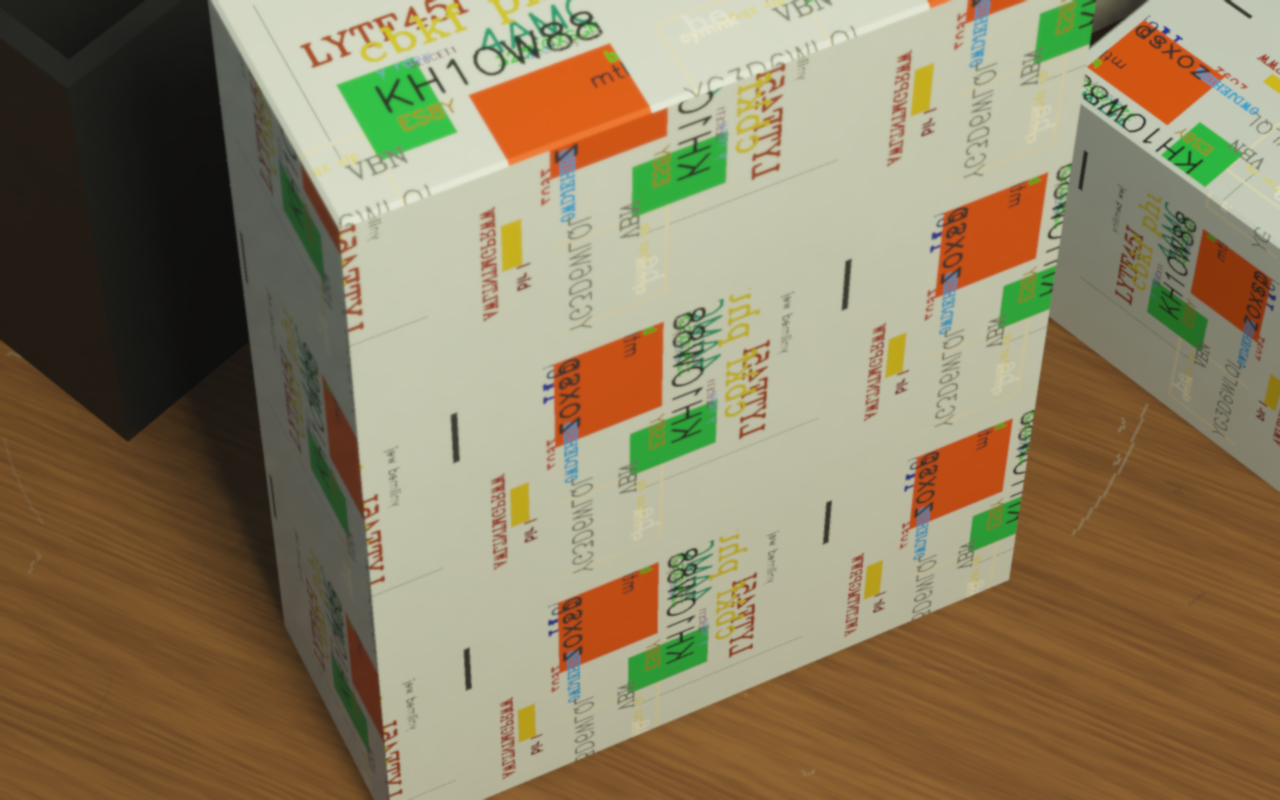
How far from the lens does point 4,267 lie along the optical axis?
33.91 inches

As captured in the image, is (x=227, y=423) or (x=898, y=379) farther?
(x=227, y=423)

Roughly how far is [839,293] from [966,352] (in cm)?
4.7

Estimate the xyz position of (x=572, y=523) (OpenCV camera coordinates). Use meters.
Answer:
(-0.013, 0.023, 0.757)

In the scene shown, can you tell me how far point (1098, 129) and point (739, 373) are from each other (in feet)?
0.430

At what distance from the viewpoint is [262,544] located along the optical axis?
33.87 inches

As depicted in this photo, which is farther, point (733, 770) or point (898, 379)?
point (733, 770)

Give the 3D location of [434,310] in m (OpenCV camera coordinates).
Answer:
(-0.035, -0.015, 0.683)

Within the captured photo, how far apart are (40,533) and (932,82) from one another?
0.256 meters

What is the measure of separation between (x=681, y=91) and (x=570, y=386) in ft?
0.239

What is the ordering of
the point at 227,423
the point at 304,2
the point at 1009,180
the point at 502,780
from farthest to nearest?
the point at 227,423 → the point at 502,780 → the point at 1009,180 → the point at 304,2

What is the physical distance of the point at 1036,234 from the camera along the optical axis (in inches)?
29.66

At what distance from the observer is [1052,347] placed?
892mm

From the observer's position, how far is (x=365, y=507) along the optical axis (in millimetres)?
720

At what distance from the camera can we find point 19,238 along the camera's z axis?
84.5 centimetres

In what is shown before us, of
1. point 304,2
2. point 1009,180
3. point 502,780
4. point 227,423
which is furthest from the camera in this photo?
point 227,423

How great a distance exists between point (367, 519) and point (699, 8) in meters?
0.114

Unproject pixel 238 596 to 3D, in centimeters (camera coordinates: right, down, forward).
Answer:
(-8.5, 4.2, 85.3)

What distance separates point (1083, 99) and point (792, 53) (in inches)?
6.82

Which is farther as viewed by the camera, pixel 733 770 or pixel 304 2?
pixel 733 770

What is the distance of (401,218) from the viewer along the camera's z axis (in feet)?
2.163

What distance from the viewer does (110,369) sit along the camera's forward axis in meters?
0.855

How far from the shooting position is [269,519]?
2.835 feet
